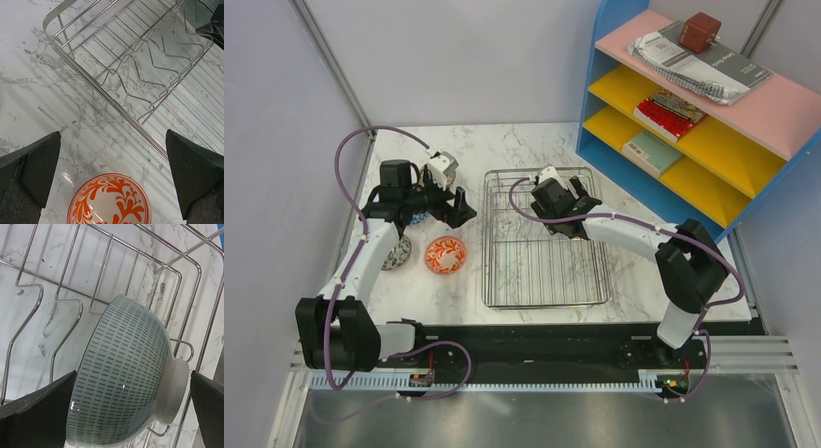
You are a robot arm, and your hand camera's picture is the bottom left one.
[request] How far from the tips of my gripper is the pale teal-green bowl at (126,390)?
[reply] Around 1.7 inches
